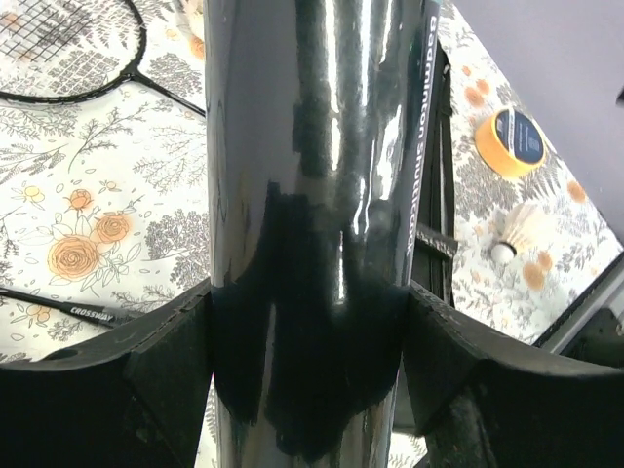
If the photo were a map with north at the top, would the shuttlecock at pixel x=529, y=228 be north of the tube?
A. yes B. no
B

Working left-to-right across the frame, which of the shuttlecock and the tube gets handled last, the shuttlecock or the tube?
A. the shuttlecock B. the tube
A

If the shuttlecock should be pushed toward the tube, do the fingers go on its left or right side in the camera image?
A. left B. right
B

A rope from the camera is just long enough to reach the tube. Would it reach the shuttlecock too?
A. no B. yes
A

